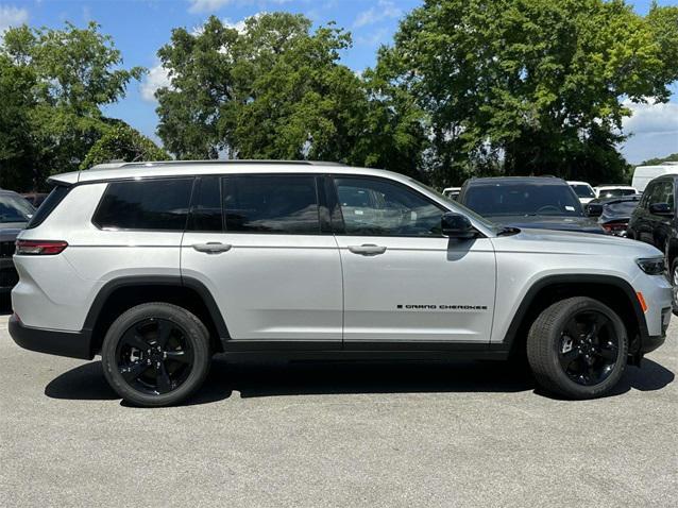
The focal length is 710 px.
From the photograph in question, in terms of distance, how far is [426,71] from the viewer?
138 ft

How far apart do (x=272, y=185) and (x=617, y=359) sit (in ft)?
9.69

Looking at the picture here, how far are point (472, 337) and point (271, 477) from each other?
2017mm

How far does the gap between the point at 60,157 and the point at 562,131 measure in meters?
33.5

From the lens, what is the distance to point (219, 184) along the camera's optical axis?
541 cm

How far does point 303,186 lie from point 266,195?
290 mm

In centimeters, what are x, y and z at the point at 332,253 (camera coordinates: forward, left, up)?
(522, 5, 0)

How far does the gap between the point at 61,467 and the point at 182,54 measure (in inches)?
2399

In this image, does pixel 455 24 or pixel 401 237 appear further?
pixel 455 24

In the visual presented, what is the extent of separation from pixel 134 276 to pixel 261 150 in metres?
45.0

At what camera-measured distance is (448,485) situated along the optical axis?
3.88 m

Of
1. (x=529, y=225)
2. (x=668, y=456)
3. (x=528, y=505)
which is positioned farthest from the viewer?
(x=529, y=225)

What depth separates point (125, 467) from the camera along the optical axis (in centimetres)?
419

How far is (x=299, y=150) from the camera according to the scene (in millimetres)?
44062

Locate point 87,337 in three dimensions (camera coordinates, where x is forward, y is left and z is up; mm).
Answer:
(5242, 1853, -615)

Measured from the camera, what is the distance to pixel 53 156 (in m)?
49.9

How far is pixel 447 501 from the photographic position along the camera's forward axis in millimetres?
3682

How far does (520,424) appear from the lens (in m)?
4.86

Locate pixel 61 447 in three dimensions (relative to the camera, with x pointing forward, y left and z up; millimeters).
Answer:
(4516, 1765, -1231)

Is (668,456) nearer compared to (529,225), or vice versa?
(668,456)

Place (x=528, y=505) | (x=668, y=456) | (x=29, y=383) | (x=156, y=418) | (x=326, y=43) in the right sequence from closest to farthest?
(x=528, y=505), (x=668, y=456), (x=156, y=418), (x=29, y=383), (x=326, y=43)

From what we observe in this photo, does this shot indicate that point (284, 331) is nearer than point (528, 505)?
No

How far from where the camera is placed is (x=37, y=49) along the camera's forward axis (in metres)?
51.7
